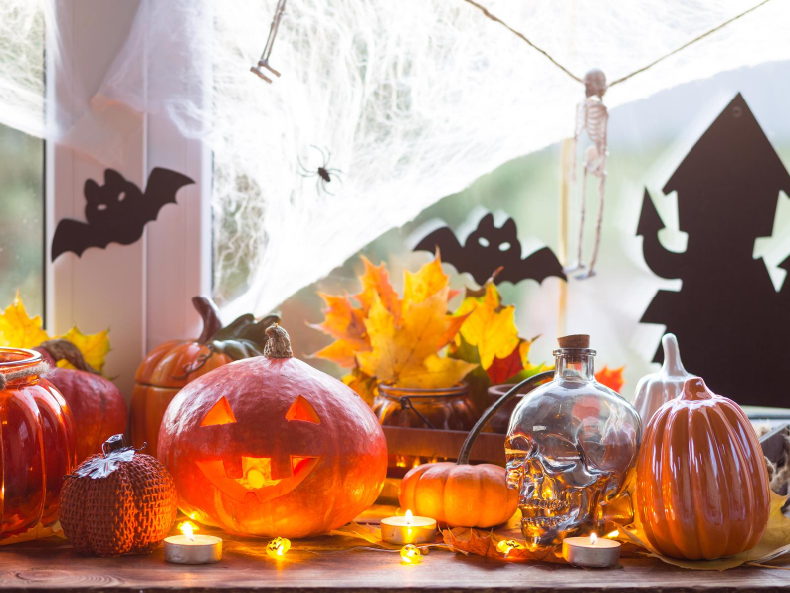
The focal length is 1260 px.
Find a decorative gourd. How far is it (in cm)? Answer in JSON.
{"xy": [273, 447], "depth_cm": 86.1}
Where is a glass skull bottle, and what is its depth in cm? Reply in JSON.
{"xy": [571, 451], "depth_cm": 86.1}
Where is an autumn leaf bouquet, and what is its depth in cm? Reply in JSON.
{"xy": [421, 333], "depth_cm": 103.9}
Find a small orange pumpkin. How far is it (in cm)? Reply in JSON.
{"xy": [701, 477], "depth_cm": 81.4}
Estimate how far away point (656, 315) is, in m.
1.16
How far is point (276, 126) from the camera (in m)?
1.12
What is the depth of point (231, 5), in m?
1.10
